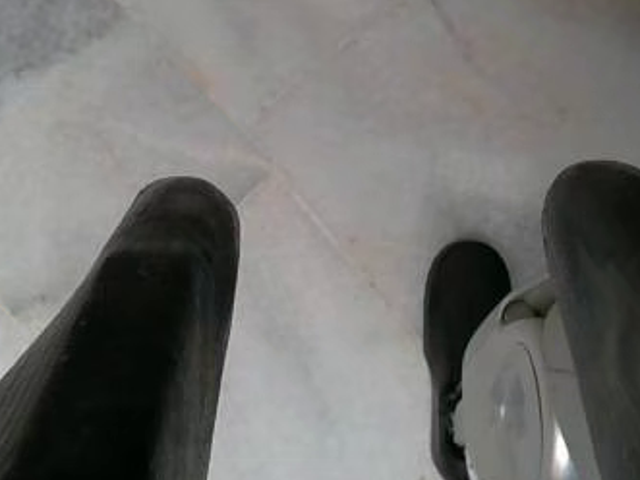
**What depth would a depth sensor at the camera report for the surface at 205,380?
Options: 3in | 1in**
3in

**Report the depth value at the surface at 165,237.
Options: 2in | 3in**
3in

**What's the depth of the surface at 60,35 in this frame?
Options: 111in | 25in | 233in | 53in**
25in

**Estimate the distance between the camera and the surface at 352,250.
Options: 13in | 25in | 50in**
25in

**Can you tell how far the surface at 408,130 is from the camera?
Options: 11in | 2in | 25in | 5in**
25in

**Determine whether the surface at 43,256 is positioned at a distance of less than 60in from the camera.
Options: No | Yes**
Yes

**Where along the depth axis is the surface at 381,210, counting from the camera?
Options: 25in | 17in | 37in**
25in

